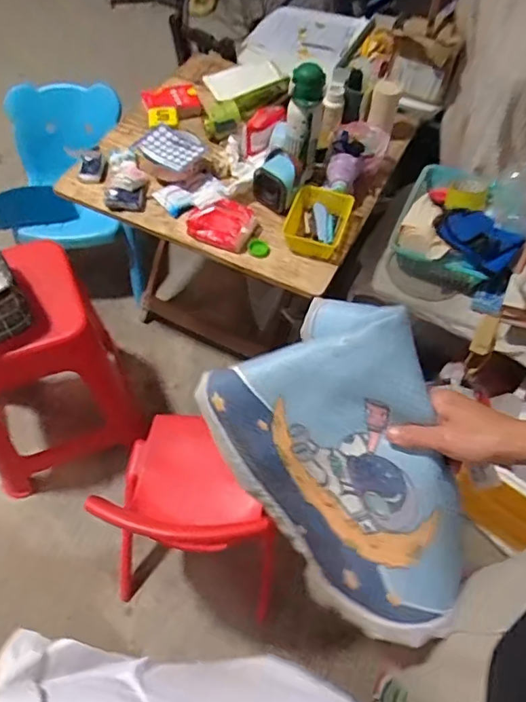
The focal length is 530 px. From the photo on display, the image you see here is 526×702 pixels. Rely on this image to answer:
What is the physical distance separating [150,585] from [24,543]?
310 mm

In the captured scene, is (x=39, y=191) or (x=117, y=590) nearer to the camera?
(x=117, y=590)

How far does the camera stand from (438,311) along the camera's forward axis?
1.16 meters

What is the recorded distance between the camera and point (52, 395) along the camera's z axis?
1.39m

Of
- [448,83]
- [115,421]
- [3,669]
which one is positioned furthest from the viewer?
[448,83]

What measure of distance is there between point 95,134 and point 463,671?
1476 millimetres

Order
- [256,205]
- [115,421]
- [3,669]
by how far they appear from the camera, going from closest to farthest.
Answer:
[3,669] → [256,205] → [115,421]

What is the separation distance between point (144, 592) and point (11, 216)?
1008mm

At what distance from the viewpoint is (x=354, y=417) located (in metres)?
0.53

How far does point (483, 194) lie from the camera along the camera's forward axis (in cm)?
119.8

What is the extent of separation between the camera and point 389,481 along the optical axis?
0.52 m

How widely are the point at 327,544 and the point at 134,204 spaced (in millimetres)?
765

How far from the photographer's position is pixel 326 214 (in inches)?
43.20

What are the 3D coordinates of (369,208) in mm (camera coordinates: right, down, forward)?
(228, -308, 1164)

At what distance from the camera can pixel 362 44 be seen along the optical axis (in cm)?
148.8

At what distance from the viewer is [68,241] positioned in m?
1.43

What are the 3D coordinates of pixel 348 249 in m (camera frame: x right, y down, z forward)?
(0.168, -0.202, 1.072)

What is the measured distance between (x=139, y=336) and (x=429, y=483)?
1182 millimetres

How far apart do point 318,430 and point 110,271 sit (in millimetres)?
1284

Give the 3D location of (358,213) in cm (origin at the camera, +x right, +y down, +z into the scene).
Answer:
(20.1, -29.2, 114.4)

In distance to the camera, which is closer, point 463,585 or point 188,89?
point 463,585

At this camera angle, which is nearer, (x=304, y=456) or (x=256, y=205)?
(x=304, y=456)

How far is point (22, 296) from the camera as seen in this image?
0.93 m
